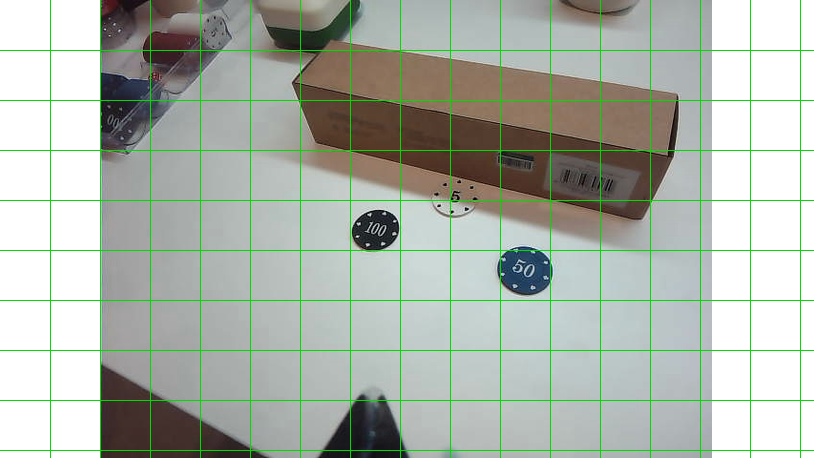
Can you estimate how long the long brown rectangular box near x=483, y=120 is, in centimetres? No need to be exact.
29 centimeters.
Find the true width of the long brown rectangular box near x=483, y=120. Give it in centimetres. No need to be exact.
Approximately 9 centimeters.
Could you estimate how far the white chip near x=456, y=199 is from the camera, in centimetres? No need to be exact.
The depth is 36 centimeters.
